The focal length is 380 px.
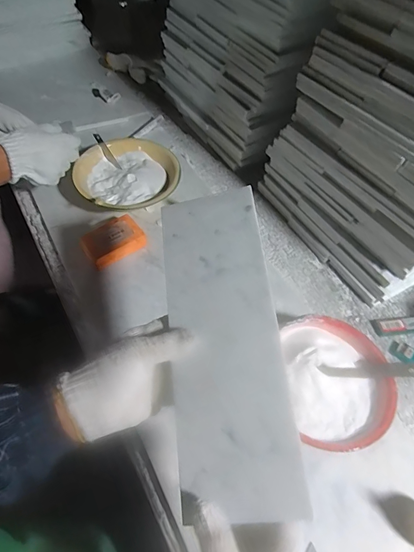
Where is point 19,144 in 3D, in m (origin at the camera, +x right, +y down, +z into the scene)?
(-0.284, -0.198, 0.558)

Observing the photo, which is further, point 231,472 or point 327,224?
point 327,224

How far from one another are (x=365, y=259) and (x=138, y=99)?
624mm

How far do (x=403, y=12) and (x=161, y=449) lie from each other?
560 millimetres

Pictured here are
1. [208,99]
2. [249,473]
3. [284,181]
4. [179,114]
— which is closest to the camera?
[249,473]

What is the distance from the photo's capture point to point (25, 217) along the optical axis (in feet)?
2.200

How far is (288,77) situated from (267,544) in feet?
2.056

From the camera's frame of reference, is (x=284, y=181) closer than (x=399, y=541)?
No

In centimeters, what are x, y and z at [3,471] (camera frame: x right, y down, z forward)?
(-16.7, 16.0, 30.3)

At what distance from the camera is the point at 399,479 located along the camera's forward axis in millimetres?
461

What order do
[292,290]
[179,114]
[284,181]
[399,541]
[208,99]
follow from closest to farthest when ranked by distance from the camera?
[399,541], [292,290], [284,181], [208,99], [179,114]

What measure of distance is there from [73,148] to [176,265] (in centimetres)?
35.9

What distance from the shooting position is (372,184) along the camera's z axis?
1.772 feet

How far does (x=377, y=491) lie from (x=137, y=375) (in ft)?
1.077

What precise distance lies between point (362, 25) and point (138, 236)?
40.5cm

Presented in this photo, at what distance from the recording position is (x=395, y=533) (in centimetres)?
43.5

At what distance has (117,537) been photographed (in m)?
0.504

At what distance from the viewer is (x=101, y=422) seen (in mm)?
327

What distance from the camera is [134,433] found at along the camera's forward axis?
1.529ft

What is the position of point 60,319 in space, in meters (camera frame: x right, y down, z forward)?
(-0.440, 0.129, 1.118)

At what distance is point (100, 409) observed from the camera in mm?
323

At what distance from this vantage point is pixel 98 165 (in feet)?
2.324

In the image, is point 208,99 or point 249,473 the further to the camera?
point 208,99
